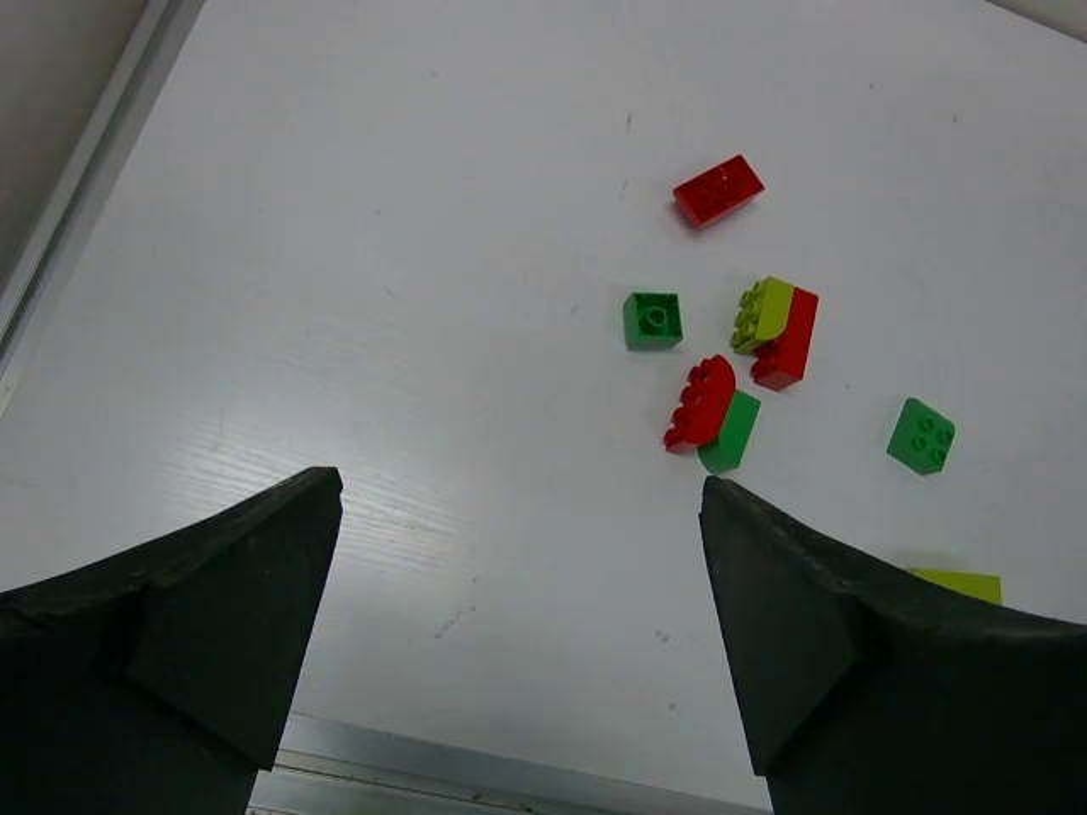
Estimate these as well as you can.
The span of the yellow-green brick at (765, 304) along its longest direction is 49 millimeters.
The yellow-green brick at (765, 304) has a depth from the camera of 436 millimeters.
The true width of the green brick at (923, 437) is 38 millimeters.
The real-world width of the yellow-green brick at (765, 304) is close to 30 millimeters.
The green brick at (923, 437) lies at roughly 449 millimeters from the camera.
